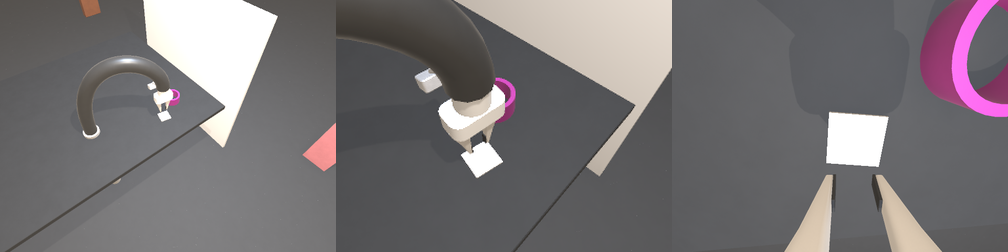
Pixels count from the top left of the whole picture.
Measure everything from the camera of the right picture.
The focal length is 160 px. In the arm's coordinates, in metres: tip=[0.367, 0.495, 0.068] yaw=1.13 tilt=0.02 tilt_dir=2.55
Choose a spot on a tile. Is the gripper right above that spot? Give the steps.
Tile: pixel (856, 138)
Going straight down, the gripper lands at: (850, 144)
Offset right in the image ≈ 0.007 m
Offset up in the image ≈ 0.007 m
Image right, in the arm's axes = (cos(yaw), sin(yaw)) = (cos(1.13), sin(1.13)) = (0.427, 0.904)
Image up, in the arm's axes = (-sin(yaw), cos(yaw)) = (-0.904, 0.427)
Move = offset right × image right + offset up × image up = 0.007 × (0.427, 0.904) + 0.007 × (-0.904, 0.427) = (-0.003, 0.009) m
Target = tip + move = (0.367, 0.495) + (-0.003, 0.009) = (0.364, 0.504) m
Distance to move = √((-0.003)² + 0.009²) = 0.009 m
Lined up (within 0.02 m)? 0.009 < 0.02, so yes
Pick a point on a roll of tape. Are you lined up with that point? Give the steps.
Roll of tape: pixel (952, 58)
Going straight down, the gripper lands at: (850, 144)
Offset right in the image ≈ 0.065 m
Offset up in the image ≈ 0.089 m
Image right, in the arm's axes = (cos(yaw), sin(yaw)) = (cos(1.13), sin(1.13)) = (0.427, 0.904)
Image up, in the arm's axes = (-sin(yaw), cos(yaw)) = (-0.904, 0.427)
Move = offset right × image right + offset up × image up = 0.065 × (0.427, 0.904) + 0.089 × (-0.904, 0.427) = (-0.053, 0.097) m
Target = tip + move = (0.367, 0.495) + (-0.053, 0.097) = (0.314, 0.592) m
Distance to move = √((-0.053)² + 0.097²) = 0.111 m
Lined up (within 0.02 m)? 0.111 ≥ 0.02, so no
